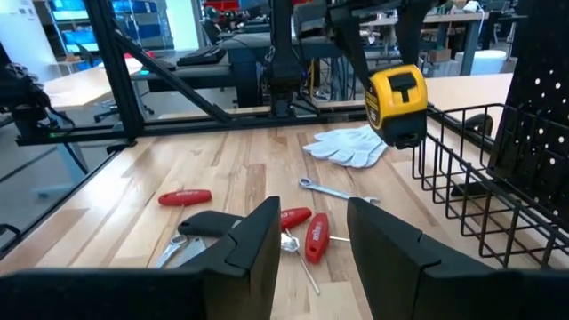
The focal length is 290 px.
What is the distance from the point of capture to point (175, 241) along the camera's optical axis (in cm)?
35.1

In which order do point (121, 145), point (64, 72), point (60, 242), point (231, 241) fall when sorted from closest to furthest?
point (231, 241) → point (60, 242) → point (121, 145) → point (64, 72)

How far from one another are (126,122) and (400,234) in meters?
0.728

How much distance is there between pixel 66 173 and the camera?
2213 millimetres

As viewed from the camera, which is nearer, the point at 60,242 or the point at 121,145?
the point at 60,242

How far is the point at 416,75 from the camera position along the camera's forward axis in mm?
289

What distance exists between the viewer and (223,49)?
957 millimetres

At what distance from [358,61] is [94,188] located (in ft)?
1.521

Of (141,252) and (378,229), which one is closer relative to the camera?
(378,229)

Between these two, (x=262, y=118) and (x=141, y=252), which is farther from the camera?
(x=262, y=118)

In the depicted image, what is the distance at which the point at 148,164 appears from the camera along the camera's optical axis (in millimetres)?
553

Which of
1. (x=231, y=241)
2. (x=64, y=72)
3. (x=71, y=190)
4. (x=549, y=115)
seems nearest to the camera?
(x=231, y=241)

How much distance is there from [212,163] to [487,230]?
1.432 ft

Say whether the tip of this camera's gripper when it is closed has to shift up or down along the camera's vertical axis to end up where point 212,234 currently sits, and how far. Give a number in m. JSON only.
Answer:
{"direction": "down", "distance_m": 0.068}

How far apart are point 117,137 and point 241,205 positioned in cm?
44.4

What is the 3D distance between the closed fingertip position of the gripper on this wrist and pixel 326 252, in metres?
0.232

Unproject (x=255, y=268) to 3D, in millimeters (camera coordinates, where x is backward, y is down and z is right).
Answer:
(-61, 23, -7)

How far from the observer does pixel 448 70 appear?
2803 mm

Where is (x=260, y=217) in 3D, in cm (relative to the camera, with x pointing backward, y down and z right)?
(-8.5, 1.6, -0.8)

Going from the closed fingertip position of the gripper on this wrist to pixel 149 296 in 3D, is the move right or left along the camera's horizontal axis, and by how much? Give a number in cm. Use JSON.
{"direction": "left", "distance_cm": 2.8}

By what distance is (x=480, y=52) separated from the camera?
108.17 inches

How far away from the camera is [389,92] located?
0.951 ft

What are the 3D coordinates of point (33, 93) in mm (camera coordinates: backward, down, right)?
(-646, -155, -579)

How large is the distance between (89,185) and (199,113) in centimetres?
33.7

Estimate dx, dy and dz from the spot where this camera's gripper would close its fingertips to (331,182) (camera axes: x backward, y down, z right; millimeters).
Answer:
(-345, 14, 57)

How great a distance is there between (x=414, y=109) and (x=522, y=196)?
8.25 inches

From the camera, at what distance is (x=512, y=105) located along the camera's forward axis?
1.192 feet
